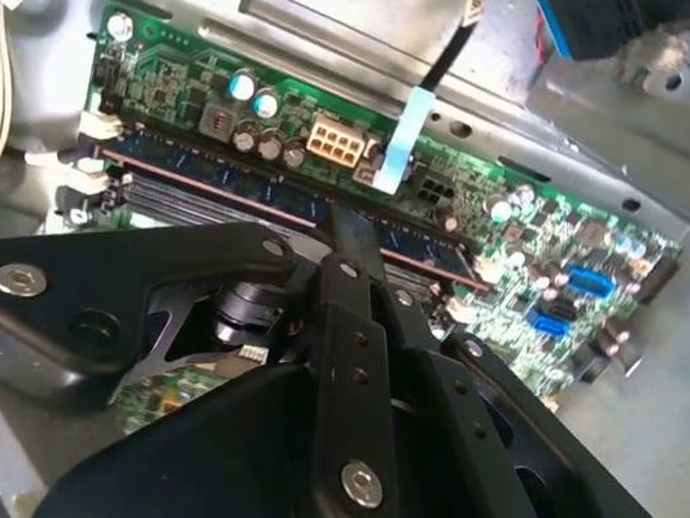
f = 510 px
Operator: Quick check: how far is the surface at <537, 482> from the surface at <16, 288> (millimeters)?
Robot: About 90 mm
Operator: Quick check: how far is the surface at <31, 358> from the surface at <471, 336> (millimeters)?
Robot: About 90 mm
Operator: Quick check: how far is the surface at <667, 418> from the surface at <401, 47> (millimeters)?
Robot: About 180 mm
